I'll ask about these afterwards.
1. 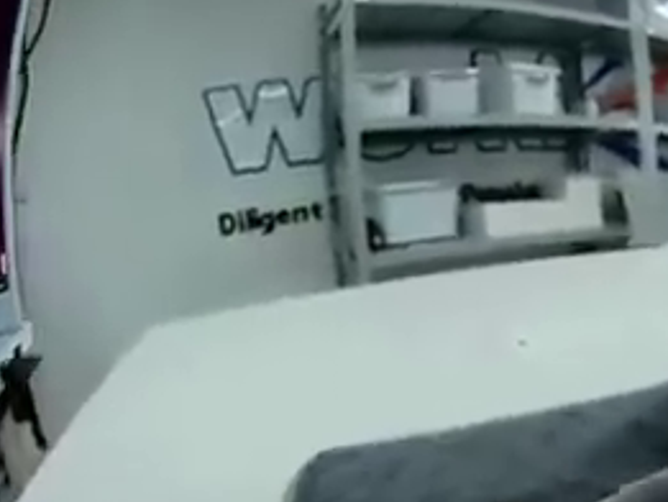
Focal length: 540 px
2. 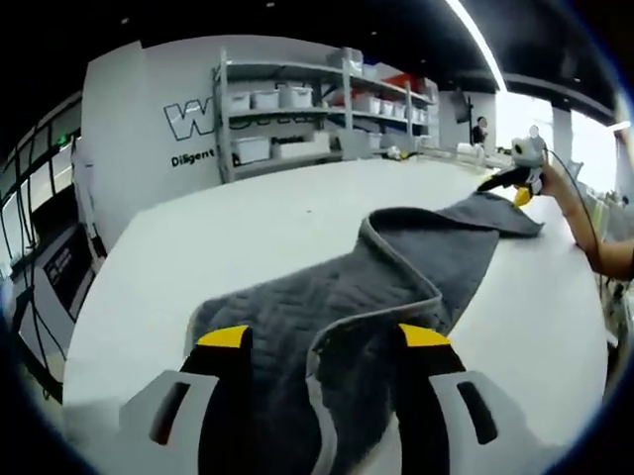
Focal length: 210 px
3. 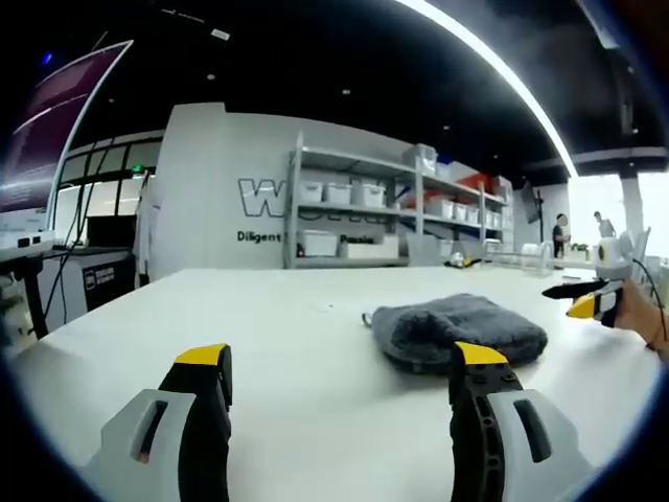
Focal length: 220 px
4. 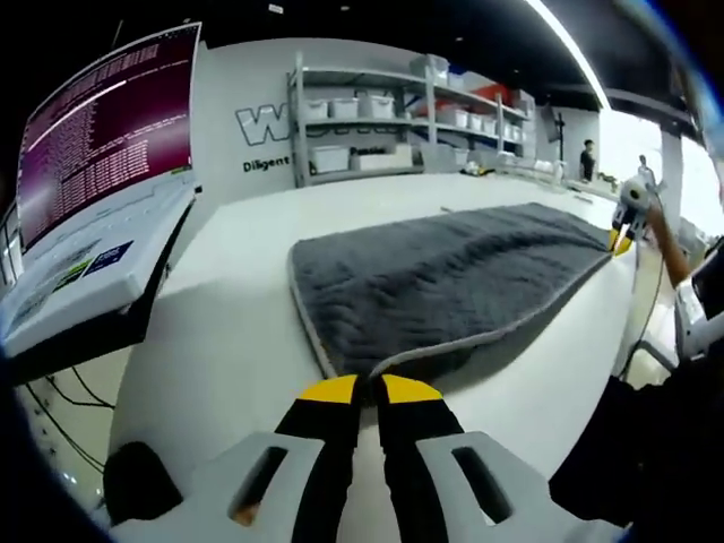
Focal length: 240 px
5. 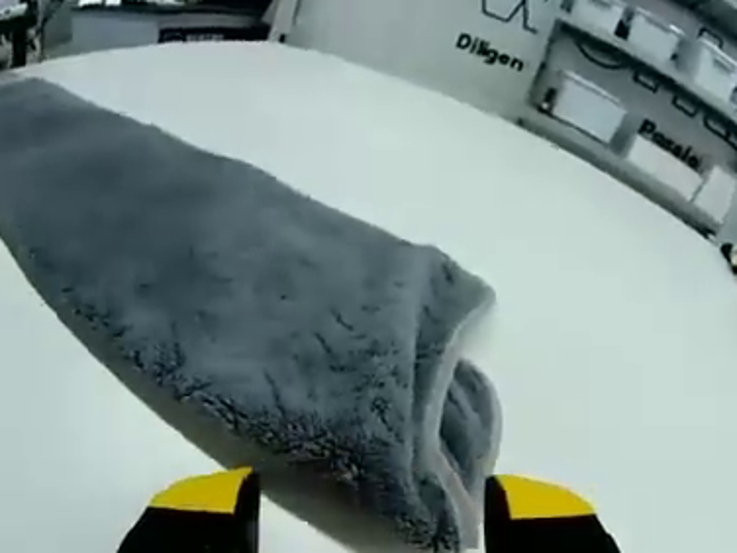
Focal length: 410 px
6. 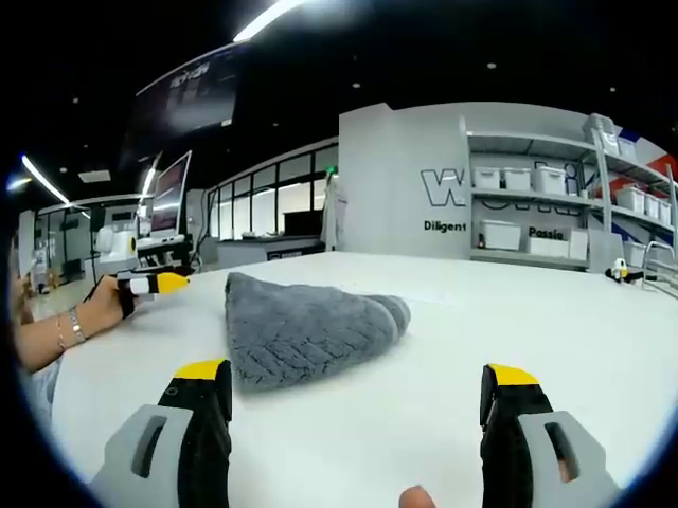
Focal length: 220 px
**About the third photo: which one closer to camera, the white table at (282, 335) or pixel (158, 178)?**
I'd say the white table at (282, 335).

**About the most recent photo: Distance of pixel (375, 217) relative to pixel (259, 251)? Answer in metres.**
I get 1.48 m.

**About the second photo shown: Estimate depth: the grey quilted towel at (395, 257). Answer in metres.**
Close to 0.20 m.

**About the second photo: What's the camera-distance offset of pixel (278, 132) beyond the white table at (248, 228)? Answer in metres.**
2.16 m, approximately.

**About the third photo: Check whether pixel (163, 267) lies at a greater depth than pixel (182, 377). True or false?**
true

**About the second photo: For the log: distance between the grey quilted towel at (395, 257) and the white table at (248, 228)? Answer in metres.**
0.27 m or so.

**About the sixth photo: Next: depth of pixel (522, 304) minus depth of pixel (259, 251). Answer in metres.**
Estimated -1.97 m.

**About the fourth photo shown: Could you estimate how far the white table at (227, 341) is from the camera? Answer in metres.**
Roughly 0.18 m from the viewpoint.

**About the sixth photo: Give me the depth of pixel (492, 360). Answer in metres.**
0.19 m.

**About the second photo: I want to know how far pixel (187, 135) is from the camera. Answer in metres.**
Maybe 1.84 m.

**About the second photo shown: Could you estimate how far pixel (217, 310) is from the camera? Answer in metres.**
Roughly 0.18 m from the viewpoint.

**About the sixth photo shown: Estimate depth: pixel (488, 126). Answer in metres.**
I'd say 1.97 m.

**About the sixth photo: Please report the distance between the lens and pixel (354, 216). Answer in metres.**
2.90 m or so.

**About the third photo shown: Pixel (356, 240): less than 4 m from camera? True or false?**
true

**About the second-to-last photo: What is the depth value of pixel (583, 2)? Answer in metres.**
About 1.58 m from the camera.

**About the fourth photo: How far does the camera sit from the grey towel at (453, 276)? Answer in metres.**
That's 0.25 m.

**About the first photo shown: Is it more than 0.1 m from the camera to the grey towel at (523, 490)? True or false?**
true

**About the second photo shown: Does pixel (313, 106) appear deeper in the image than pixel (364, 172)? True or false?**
true

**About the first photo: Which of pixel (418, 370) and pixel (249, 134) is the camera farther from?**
Pixel (249, 134) is deeper.

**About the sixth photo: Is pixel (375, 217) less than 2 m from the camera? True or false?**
false

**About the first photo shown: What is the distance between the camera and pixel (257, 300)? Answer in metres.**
It's about 2.76 m away.

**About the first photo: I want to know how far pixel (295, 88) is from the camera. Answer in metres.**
2.76 m.

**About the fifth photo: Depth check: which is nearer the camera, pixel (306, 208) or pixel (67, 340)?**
Pixel (67, 340) is in front.

